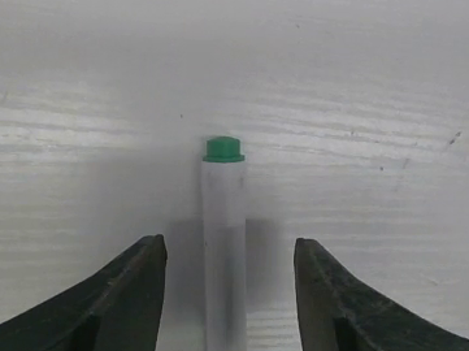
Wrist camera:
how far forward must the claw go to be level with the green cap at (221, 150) Approx. 2.2 centimeters.
